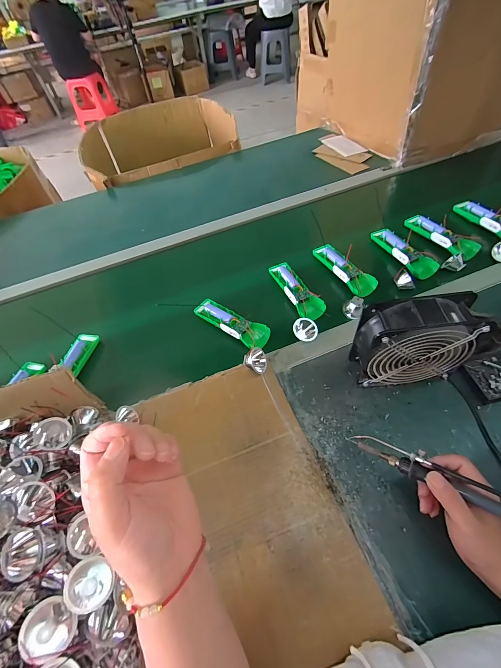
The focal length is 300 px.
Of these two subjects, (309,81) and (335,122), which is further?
(309,81)

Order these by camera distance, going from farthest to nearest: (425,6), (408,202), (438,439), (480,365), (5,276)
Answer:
(5,276) → (408,202) → (425,6) → (480,365) → (438,439)

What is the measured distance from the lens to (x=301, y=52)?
1.205 meters

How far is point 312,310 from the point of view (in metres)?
0.551

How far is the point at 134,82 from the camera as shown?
216.5 centimetres

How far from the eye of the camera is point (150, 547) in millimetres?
192

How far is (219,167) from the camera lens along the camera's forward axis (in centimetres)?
92.3

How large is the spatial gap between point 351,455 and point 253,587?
195 mm

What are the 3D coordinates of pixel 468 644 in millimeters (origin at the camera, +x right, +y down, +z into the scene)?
(176, 250, 246)

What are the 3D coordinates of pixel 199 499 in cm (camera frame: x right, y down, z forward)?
(-6.6, 21.3, 39.3)

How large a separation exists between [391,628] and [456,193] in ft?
3.012

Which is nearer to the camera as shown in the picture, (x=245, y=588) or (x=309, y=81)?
(x=245, y=588)

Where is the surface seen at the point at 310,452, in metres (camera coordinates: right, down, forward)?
(0.083, 0.164, 0.421)

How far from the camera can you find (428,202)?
2.669 ft

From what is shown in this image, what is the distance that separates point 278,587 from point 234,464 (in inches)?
5.56

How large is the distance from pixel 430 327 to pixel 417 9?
0.610 metres

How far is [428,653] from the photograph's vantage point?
0.250 meters

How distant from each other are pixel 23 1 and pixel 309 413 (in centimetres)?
279.9

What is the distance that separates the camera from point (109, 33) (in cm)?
196.1

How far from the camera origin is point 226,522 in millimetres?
378

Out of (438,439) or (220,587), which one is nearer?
(220,587)

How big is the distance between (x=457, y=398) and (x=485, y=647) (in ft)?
0.920

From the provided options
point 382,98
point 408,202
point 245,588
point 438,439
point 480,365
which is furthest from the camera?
point 408,202
